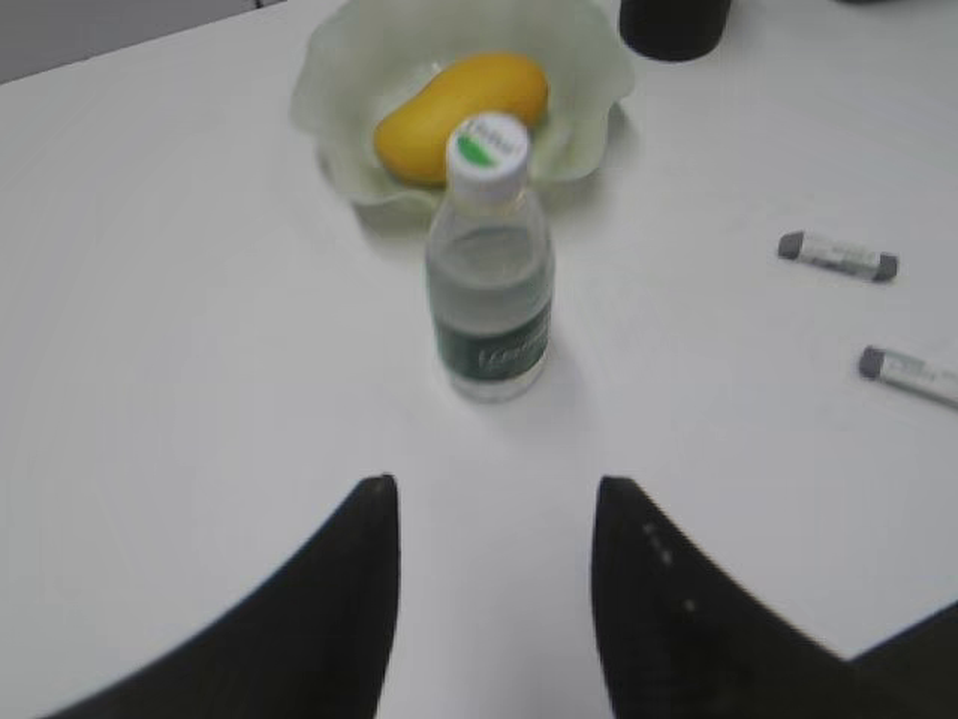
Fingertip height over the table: 25 centimetres
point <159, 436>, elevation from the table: 0 centimetres
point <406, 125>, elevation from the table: 4 centimetres
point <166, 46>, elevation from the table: 0 centimetres
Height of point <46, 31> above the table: 3 centimetres
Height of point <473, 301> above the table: 10 centimetres
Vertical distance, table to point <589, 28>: 5 centimetres
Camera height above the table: 37 centimetres
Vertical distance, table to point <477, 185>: 17 centimetres
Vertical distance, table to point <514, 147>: 17 centimetres
